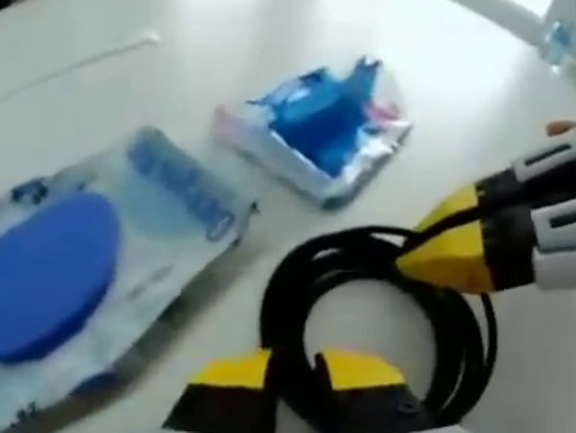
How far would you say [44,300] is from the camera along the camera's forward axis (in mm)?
110

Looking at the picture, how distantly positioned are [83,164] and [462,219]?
0.209 meters

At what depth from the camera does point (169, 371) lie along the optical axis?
0.386ft

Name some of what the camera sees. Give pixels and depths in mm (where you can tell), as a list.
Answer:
- thin white strip (47,80): 244 mm
- blue packet (320,127): 202 mm
- white table (219,17): 393 mm
- coiled black cable (469,329)

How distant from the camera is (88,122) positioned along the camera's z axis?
0.686 feet

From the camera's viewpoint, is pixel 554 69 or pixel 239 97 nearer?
pixel 239 97

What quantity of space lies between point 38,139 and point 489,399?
327 mm

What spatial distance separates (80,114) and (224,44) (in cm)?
18.3

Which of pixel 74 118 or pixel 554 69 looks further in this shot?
pixel 554 69

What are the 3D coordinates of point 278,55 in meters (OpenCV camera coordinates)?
(-0.011, -0.171, 0.325)

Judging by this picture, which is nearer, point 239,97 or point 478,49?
point 239,97

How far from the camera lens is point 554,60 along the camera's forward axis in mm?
858

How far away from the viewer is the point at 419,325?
0.148 m

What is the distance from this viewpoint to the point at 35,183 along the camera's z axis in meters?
0.157

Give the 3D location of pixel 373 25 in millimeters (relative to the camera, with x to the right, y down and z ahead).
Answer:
(147, -329, 492)

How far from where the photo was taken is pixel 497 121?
33.2 centimetres

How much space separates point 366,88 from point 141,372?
22.2 centimetres

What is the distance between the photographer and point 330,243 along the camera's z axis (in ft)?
0.538
